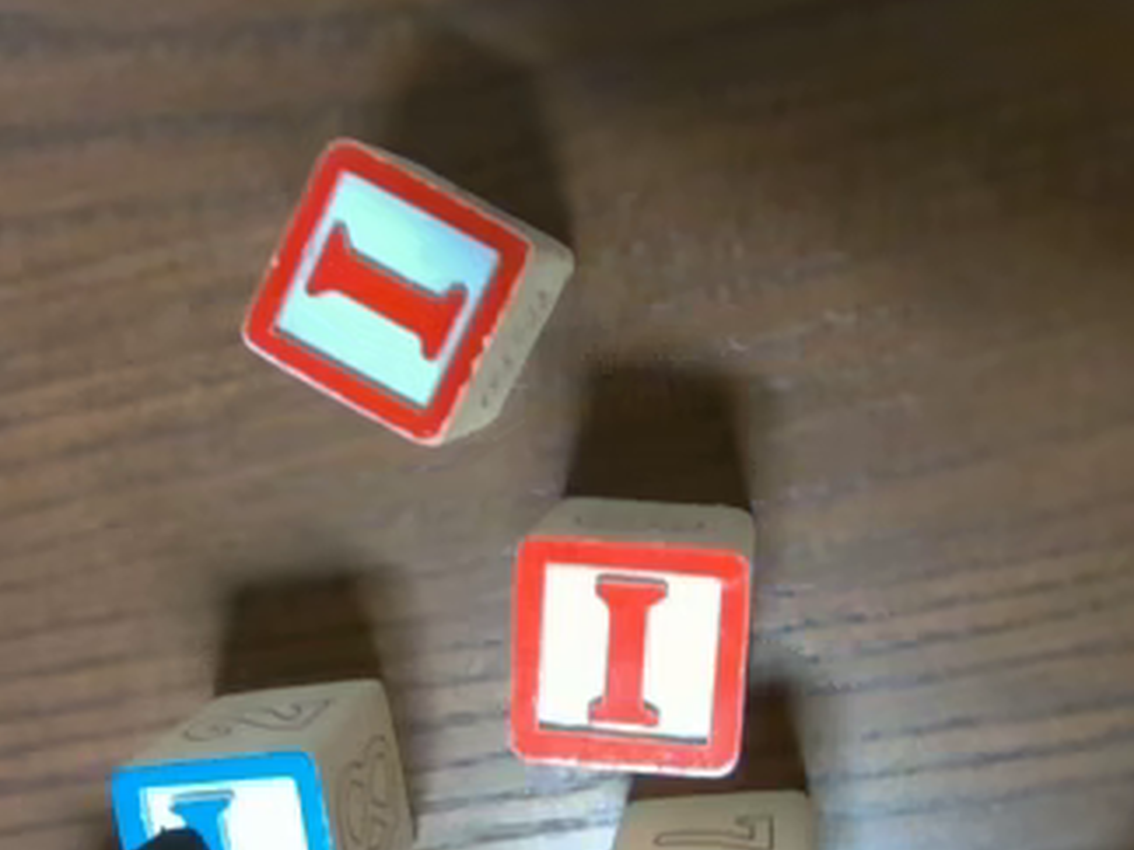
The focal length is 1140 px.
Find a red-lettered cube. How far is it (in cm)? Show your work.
Location: (635, 571)
Edges: (516, 629), (746, 643)
Span in the image = √((746 - 516)² + (643 - 629)²) = 230 px
True span ≈ 3.0 cm
Depth = focal length × true span / span in the image = 1140 × 3.0 / 230 = 14.9 cm
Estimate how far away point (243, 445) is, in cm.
17.8
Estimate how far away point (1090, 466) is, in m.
0.169
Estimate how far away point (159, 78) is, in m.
0.170
